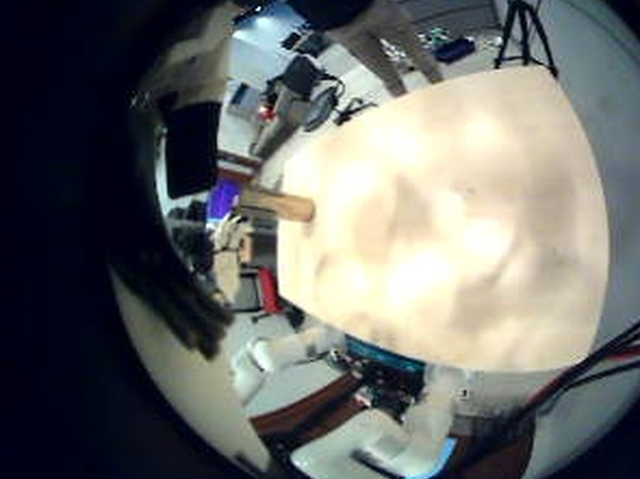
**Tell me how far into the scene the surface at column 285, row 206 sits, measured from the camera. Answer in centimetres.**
58.7 cm

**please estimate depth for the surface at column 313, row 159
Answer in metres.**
0.695 m

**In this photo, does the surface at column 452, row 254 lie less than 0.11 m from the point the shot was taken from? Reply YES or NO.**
NO

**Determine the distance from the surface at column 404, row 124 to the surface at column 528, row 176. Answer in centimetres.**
33.9 cm

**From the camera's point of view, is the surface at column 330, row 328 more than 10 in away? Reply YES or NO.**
YES

